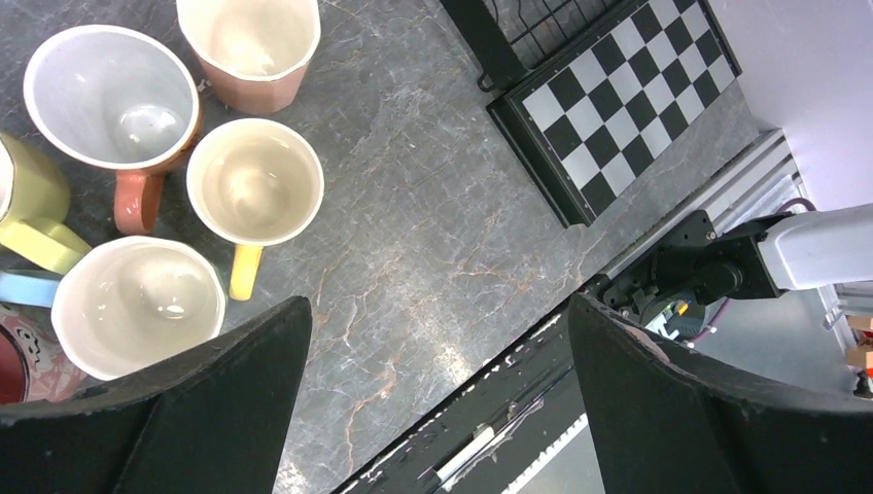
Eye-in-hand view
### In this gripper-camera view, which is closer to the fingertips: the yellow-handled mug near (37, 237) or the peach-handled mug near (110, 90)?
The yellow-handled mug.

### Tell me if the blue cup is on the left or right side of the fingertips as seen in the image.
Left.

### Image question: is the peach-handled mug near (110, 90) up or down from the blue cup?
Up.

